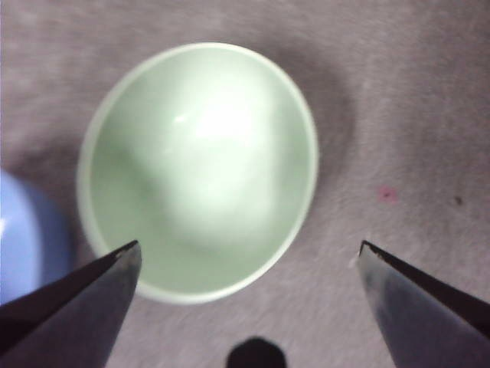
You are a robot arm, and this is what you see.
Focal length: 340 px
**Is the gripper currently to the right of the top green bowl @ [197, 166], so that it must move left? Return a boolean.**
true

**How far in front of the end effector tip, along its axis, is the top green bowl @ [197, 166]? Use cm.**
12.3

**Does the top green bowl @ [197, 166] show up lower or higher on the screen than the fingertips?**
higher

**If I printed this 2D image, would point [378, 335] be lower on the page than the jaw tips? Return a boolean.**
true

